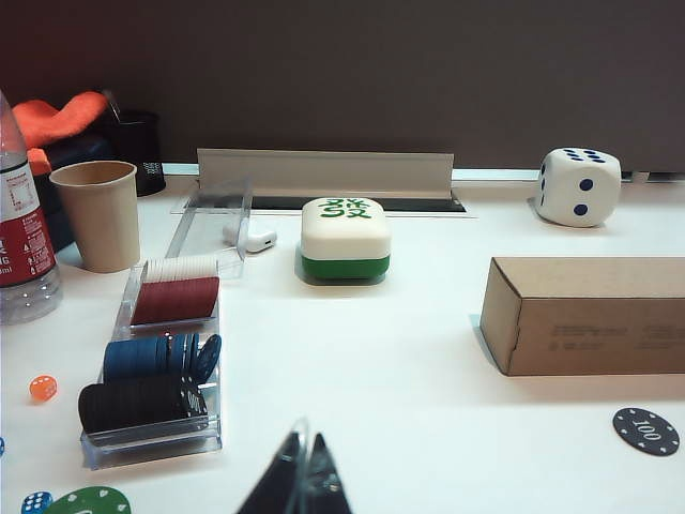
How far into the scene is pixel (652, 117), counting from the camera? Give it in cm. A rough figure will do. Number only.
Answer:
71
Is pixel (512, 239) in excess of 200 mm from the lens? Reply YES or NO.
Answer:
YES
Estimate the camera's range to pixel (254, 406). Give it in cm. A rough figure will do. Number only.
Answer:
32
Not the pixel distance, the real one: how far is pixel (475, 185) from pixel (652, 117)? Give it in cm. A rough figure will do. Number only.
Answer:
27
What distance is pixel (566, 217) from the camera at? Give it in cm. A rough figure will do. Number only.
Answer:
60
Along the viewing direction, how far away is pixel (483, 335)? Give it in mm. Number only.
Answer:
399
